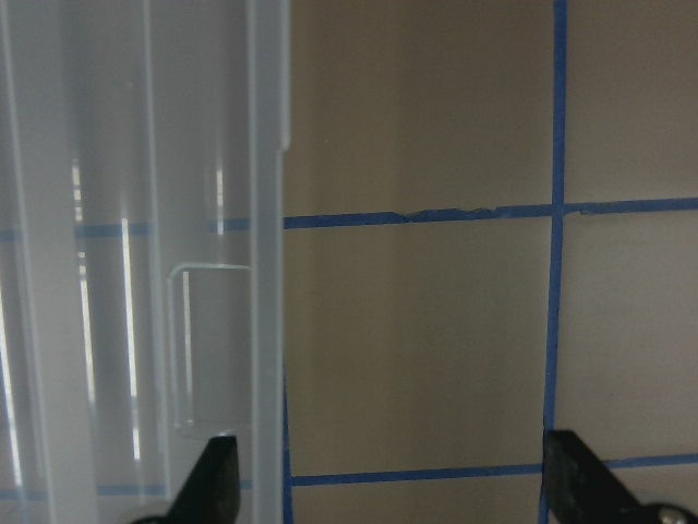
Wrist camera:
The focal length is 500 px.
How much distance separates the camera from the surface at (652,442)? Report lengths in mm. 465 mm.
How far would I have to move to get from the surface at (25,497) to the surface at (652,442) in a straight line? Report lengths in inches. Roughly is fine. Close to 23 in.
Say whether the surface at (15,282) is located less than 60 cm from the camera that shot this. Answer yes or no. yes
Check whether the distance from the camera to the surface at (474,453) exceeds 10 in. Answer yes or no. yes
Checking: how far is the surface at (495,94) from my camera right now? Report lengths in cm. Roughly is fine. Roughly 40 cm.
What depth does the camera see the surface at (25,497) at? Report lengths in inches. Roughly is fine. Estimated at 18 in.
